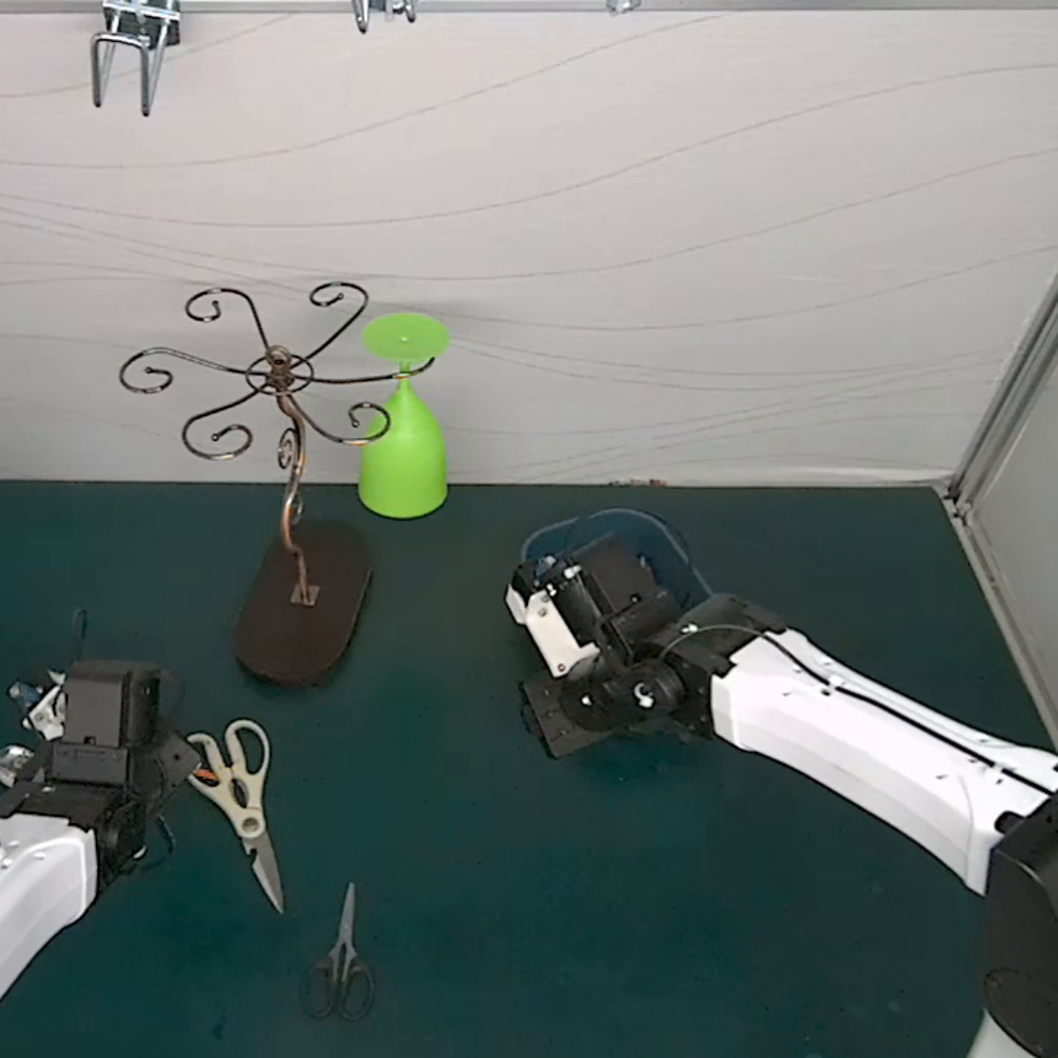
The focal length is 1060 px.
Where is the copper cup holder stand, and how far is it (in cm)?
(302, 617), 110.8 cm
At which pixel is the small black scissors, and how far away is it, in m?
(337, 981), 0.872 m
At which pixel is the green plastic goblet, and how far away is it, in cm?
(405, 450), 94.5 cm
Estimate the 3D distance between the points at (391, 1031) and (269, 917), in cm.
14.1
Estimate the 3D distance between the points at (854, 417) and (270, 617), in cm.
69.4
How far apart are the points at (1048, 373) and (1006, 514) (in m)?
0.177
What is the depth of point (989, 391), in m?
1.169
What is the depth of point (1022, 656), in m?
1.134
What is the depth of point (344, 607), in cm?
110.7
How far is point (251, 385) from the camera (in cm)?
87.5
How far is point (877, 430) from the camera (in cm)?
120.8
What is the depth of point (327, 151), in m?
0.954
